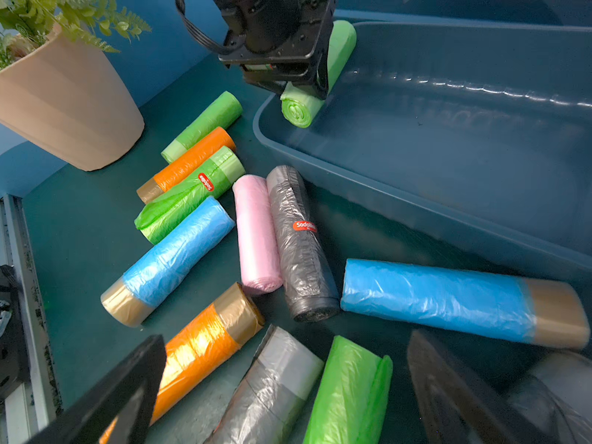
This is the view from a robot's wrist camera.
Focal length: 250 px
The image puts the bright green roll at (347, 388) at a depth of 18.0 cm.
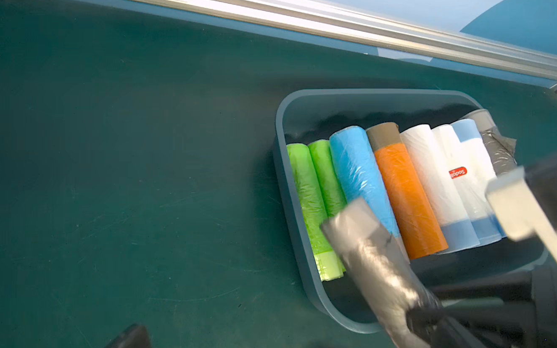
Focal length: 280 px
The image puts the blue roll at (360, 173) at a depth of 29.4 cm.
